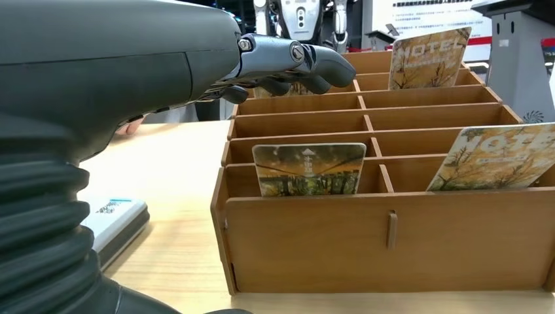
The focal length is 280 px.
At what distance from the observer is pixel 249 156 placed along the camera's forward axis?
7.81 inches

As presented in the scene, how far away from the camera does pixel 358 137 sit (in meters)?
0.190

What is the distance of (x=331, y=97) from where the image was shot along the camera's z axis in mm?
226
